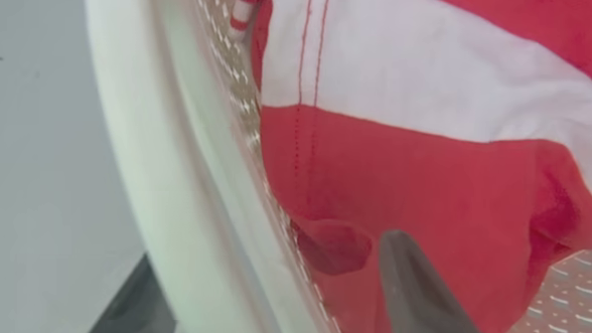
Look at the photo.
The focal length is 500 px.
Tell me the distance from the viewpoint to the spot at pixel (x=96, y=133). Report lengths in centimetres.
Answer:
about 22.2 centimetres
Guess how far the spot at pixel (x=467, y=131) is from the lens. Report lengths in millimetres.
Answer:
about 173 millimetres
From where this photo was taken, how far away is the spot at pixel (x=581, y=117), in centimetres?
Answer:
about 17.5 centimetres
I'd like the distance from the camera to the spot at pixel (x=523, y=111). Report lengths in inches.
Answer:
about 6.8 inches
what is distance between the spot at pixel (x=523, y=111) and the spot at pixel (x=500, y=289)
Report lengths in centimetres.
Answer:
about 6.8 centimetres
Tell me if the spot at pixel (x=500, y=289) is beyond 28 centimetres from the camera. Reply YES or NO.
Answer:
NO
